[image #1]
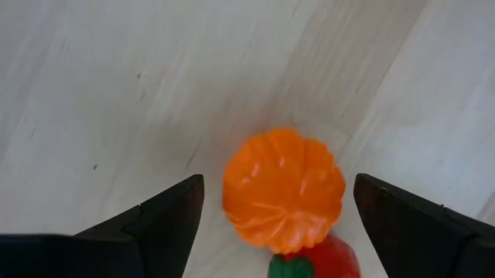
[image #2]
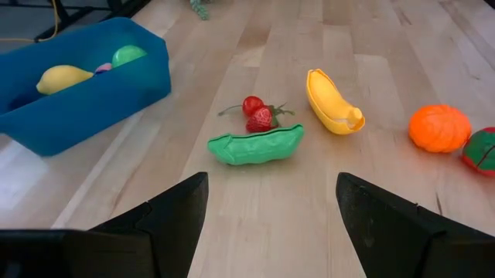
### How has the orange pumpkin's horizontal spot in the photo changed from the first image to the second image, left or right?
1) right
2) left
1) right

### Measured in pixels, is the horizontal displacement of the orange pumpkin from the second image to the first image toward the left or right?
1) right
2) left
2) left

